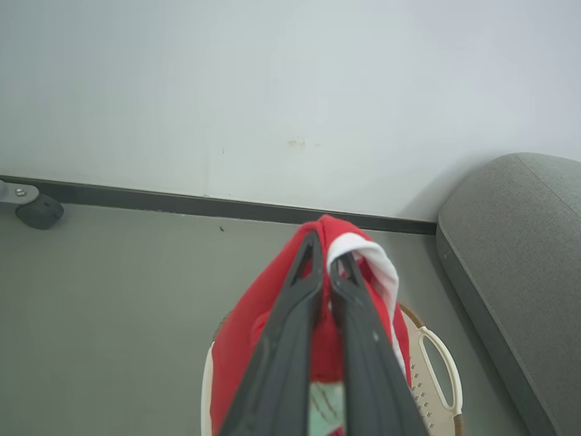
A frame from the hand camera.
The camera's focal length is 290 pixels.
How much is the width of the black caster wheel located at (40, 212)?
64 mm
